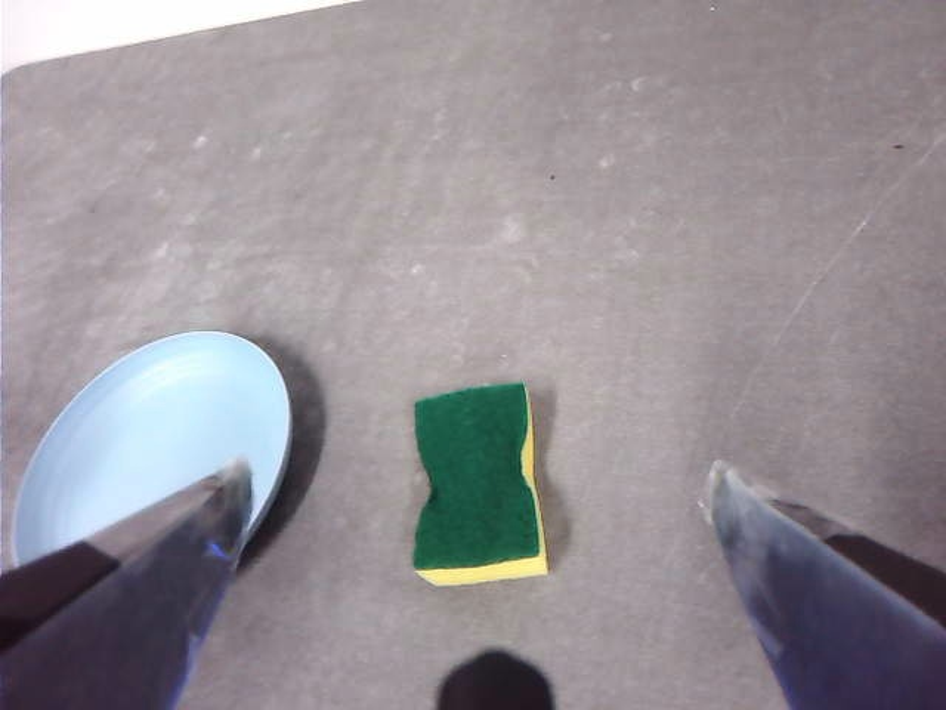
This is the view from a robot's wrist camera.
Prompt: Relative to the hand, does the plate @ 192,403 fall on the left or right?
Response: left

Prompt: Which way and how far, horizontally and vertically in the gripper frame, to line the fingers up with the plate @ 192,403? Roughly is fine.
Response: left by 20 cm, down by 13 cm

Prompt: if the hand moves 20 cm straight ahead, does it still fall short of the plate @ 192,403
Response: yep

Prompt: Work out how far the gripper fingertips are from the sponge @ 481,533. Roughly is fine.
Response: about 21 cm

